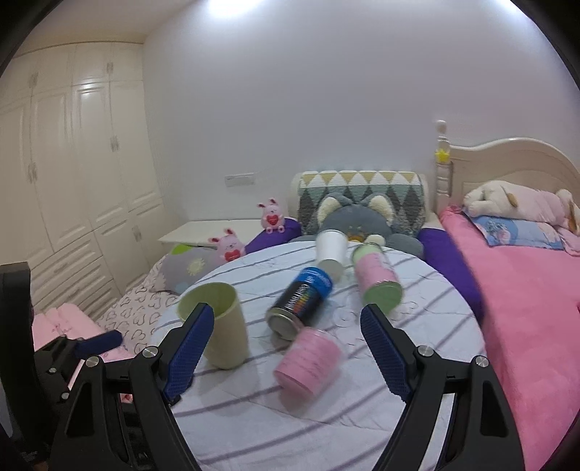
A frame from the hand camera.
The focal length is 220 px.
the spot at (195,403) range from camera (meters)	0.213
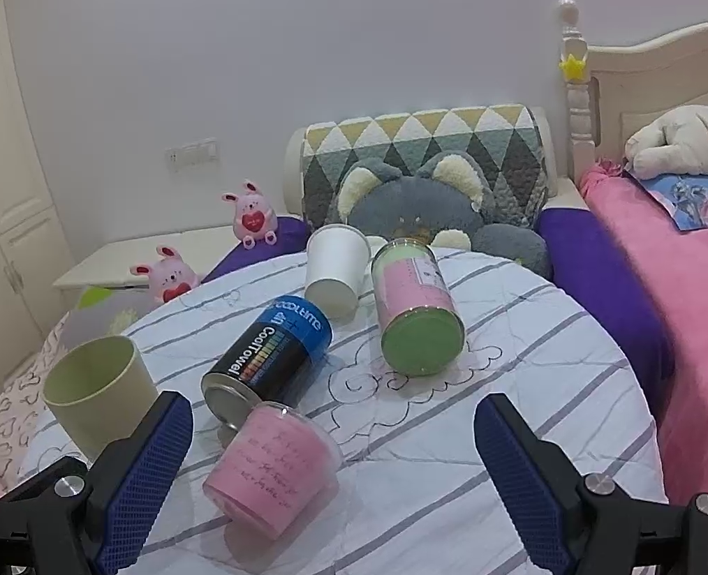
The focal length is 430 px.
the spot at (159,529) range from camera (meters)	0.236
